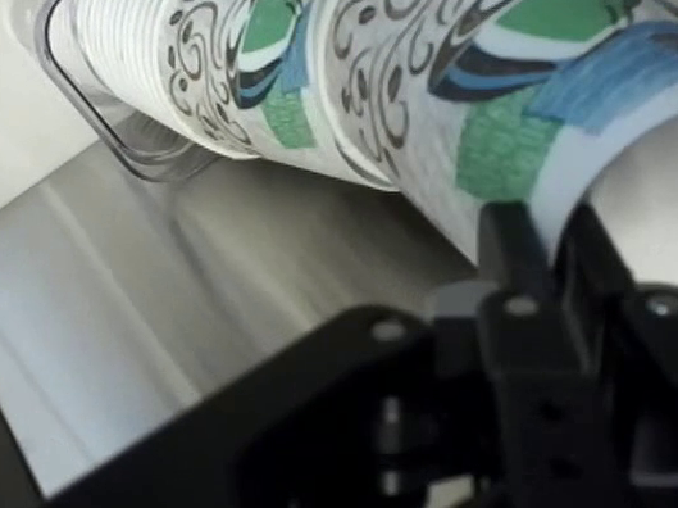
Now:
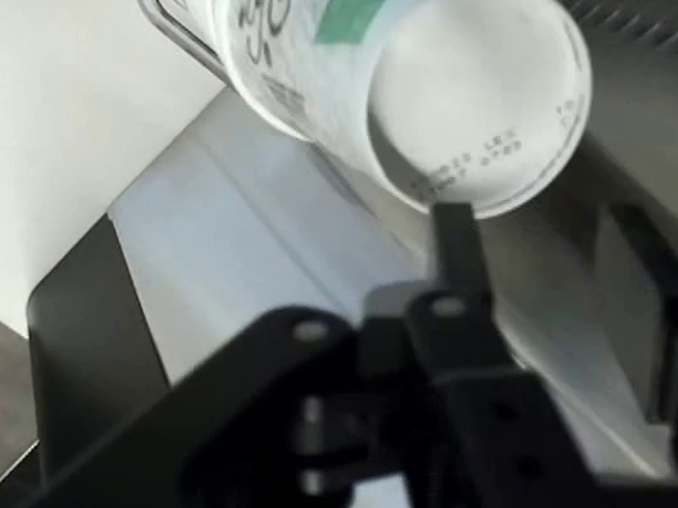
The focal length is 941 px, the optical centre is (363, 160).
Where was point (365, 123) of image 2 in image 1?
moved
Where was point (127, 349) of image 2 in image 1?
out of view
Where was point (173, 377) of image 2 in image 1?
[14, 422]
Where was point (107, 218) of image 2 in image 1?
out of view
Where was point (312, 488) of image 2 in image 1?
on the gripper
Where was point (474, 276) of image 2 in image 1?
on the gripper
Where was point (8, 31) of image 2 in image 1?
out of view
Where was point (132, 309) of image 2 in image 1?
out of view
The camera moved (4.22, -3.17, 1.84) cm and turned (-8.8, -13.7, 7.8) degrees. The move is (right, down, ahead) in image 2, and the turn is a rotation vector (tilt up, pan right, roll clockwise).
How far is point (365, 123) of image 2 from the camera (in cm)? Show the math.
In image 1: it moved, so can't triangulate
Depth by eye ≈ 22.6 cm
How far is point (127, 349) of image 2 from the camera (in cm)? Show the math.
In image 1: out of view, so can't triangulate
Depth by eye ≈ 40.4 cm
